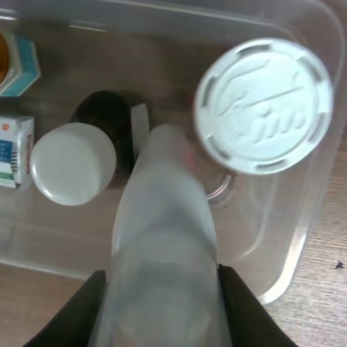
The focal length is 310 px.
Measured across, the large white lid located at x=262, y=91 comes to 3.5cm.
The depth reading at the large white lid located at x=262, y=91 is 7.9cm.
